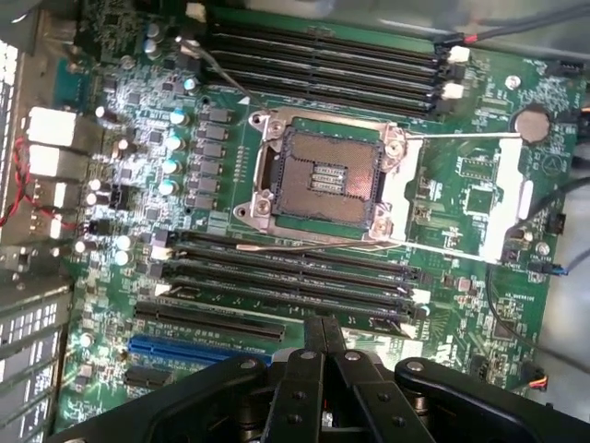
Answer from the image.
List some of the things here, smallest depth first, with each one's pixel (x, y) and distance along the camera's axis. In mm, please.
red wire: [19, 143], 182 mm
black cable: [489, 269], 201 mm
black memory slot: [412, 273], 203 mm
black memory slot: [186, 288], 204 mm
silver capacitor: [152, 51], 206 mm
black cable: [546, 201], 207 mm
blue expansion slot: [145, 345], 208 mm
black memory slot: [359, 84], 209 mm
green motherboard: [203, 188], 209 mm
black memory slot: [179, 316], 209 mm
black memory slot: [229, 29], 209 mm
black expansion slot: [317, 65], 209 mm
black memory slot: [277, 87], 210 mm
black memory slot: [271, 51], 210 mm
black memory slot: [194, 269], 211 mm
black expansion slot: [140, 377], 211 mm
black memory slot: [255, 261], 211 mm

